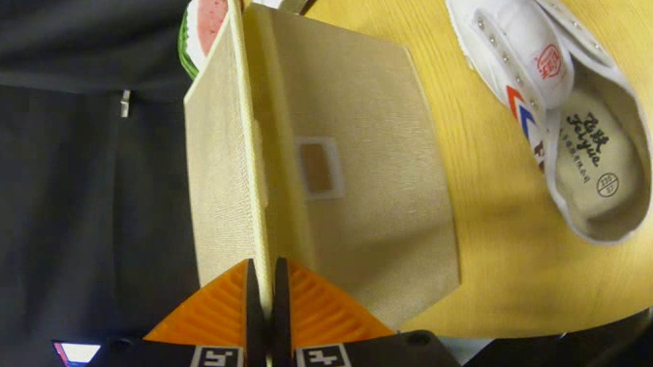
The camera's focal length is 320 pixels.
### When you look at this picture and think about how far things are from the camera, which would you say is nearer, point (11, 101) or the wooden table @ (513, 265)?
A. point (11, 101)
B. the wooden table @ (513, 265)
B. the wooden table @ (513, 265)

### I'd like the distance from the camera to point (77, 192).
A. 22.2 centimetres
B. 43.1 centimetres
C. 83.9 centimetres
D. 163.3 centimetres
C. 83.9 centimetres

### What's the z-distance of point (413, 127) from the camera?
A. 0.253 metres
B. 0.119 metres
A. 0.253 metres

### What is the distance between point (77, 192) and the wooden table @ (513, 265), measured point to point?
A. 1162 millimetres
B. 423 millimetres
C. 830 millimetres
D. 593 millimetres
A. 1162 millimetres

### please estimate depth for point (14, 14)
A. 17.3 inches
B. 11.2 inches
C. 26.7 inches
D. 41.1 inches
A. 17.3 inches

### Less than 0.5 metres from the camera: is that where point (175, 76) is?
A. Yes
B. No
B. No

